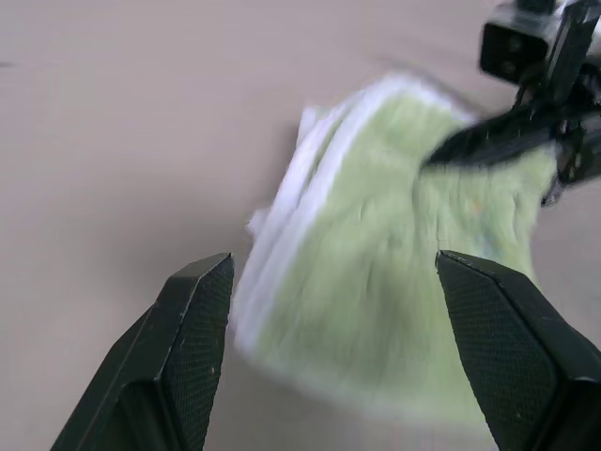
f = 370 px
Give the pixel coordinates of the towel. <395, 272>
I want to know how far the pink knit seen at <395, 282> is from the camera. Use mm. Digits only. Not in view
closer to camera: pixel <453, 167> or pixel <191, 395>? pixel <191, 395>
